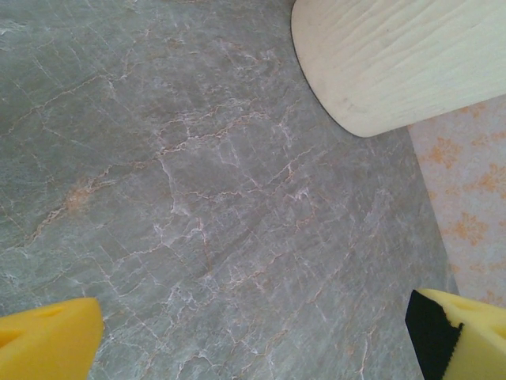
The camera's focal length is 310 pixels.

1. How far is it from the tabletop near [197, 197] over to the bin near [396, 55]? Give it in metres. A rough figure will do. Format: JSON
{"result_m": 0.24}
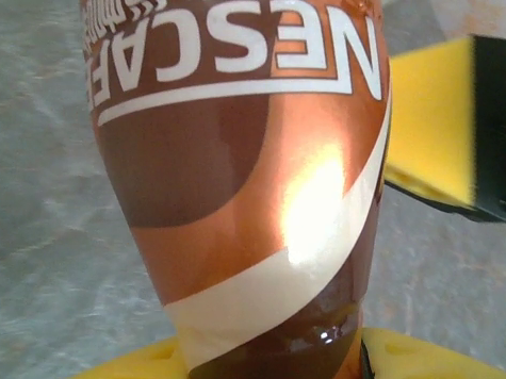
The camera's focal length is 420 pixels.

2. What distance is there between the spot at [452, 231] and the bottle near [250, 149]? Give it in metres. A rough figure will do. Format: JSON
{"result_m": 0.39}
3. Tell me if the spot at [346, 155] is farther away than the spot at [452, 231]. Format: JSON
{"result": false}
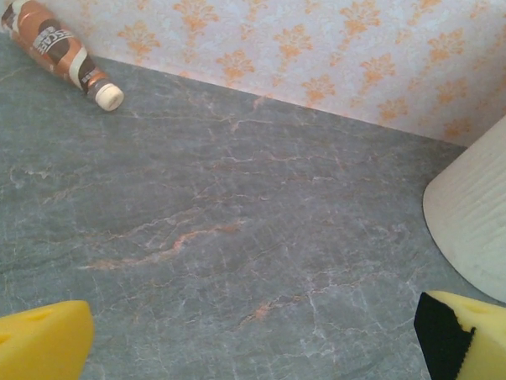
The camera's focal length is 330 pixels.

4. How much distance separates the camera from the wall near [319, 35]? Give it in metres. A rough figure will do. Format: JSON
{"result_m": 0.47}
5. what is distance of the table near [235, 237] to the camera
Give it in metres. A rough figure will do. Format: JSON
{"result_m": 0.38}
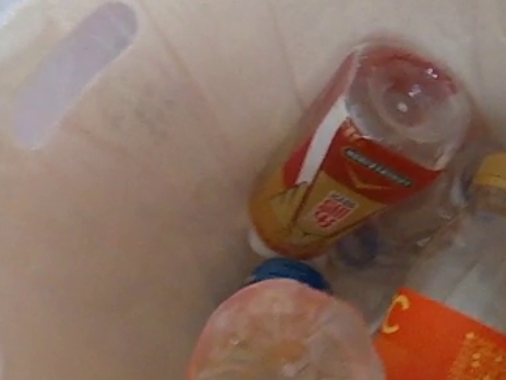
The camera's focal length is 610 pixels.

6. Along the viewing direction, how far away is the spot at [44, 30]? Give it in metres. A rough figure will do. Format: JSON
{"result_m": 0.28}
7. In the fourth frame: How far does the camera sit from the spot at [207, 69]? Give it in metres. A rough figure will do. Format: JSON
{"result_m": 0.34}
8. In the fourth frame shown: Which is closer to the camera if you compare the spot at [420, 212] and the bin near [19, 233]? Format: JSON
{"result": "bin near [19, 233]"}
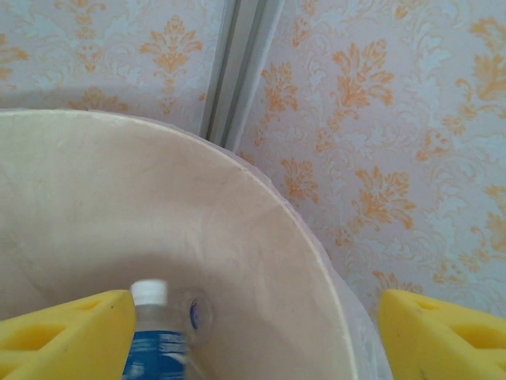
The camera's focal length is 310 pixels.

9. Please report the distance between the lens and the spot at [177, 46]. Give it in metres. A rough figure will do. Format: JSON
{"result_m": 0.29}
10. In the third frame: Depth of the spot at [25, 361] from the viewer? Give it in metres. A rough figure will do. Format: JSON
{"result_m": 0.07}
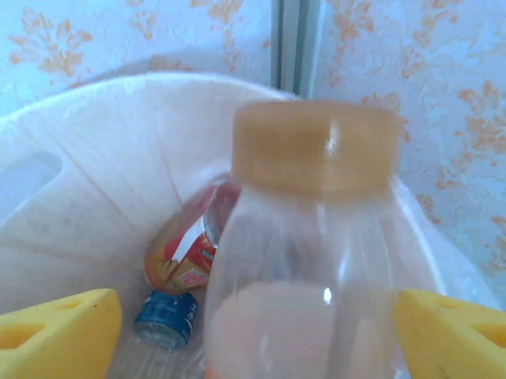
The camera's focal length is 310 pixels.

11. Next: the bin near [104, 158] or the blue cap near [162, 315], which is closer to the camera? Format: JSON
{"result": "bin"}
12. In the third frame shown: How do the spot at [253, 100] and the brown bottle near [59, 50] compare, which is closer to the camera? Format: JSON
{"result": "brown bottle near [59, 50]"}
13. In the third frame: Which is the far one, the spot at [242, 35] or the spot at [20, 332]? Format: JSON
{"result": "spot at [242, 35]"}
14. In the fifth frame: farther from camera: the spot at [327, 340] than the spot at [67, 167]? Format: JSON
{"result": false}
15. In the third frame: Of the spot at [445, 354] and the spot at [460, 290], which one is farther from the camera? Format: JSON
{"result": "spot at [460, 290]"}
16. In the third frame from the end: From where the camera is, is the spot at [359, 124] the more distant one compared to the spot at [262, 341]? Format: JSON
{"result": true}
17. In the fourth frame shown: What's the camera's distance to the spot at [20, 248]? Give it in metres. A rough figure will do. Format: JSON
{"result_m": 0.27}
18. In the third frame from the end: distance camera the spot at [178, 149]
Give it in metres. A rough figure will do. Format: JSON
{"result_m": 0.36}
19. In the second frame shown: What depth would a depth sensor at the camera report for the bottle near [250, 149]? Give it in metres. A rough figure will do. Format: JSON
{"result_m": 0.06}
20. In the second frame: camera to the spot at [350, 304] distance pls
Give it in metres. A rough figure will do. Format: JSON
{"result_m": 0.07}
